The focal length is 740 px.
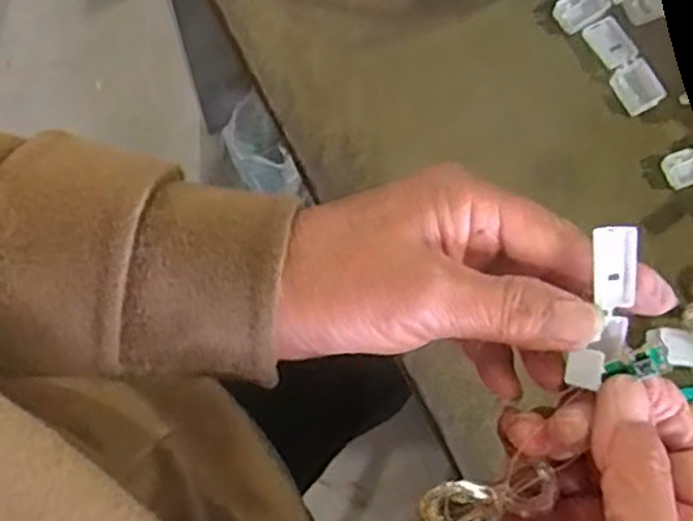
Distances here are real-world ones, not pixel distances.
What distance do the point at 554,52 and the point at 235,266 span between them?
0.255 m

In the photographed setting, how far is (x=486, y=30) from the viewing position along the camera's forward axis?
1.333ft

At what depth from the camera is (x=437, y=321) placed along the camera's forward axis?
0.234 metres

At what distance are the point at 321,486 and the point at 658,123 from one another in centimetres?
73.2

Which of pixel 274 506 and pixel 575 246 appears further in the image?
pixel 274 506

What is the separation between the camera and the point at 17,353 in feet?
0.804

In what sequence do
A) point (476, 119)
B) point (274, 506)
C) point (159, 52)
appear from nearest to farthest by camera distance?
point (476, 119), point (274, 506), point (159, 52)

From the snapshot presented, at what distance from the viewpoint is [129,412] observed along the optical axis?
14.40 inches

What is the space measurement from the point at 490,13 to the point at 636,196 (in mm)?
127

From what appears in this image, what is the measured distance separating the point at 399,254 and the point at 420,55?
7.75 inches

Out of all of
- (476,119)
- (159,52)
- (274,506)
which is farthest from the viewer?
(159,52)

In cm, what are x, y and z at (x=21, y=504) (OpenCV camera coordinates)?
(-7.7, 5.8, 17.6)

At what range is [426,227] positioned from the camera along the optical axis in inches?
9.49

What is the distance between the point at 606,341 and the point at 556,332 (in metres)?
0.024

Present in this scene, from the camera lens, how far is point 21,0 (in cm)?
115.7

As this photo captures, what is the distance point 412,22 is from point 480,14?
0.038m

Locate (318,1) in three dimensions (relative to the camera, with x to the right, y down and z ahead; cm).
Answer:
(-1.5, -14.1, 40.4)

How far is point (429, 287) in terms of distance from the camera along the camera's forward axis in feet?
0.761

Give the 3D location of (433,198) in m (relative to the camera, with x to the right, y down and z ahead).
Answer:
(0.028, -0.020, 0.243)

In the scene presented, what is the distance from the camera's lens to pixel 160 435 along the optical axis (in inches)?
14.79

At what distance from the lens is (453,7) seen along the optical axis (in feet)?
1.338

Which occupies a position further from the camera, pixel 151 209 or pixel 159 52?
pixel 159 52

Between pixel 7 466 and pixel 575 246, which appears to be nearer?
pixel 7 466
